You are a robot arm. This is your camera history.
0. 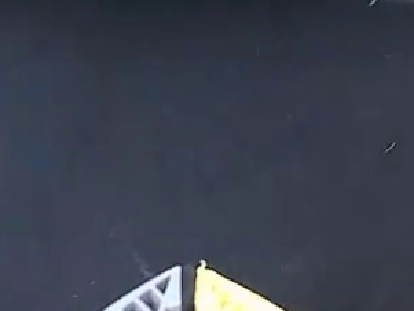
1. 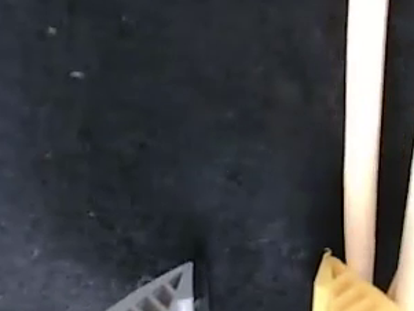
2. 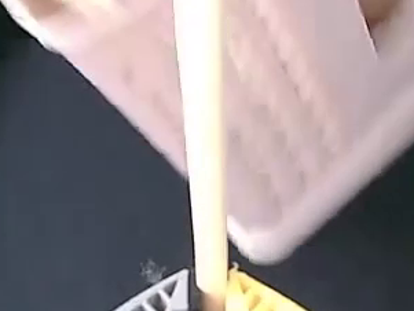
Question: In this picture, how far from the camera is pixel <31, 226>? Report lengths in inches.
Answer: I'd say 16.4 inches.

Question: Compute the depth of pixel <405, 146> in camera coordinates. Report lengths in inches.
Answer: The depth is 12.8 inches.

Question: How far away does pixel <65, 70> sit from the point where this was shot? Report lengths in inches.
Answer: Maybe 19.7 inches.

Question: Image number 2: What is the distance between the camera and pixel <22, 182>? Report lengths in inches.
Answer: Roughly 17.5 inches from the viewpoint.

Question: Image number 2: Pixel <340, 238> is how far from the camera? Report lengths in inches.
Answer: 12.3 inches, roughly.

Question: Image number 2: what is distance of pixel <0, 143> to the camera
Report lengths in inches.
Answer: 18.9 inches, roughly.

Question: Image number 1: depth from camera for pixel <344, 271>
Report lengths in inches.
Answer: Close to 4.6 inches.

